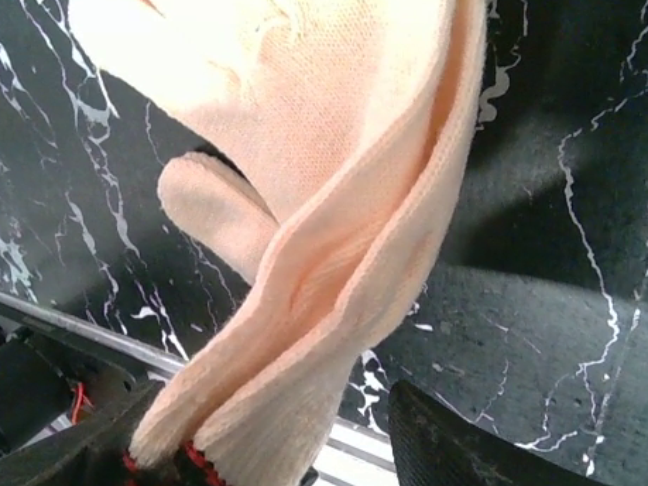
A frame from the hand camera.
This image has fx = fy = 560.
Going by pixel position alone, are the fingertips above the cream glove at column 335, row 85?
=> No.
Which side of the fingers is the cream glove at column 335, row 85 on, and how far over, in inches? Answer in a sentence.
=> Compared with the fingertips, the cream glove at column 335, row 85 sits off to the side by 0.6 in to the right.
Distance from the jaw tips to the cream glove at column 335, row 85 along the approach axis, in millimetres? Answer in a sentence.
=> To be level with the cream glove at column 335, row 85, the gripper must still advance 65 mm.
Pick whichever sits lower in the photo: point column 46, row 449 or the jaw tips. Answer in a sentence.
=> Point column 46, row 449 is lower in the photo.
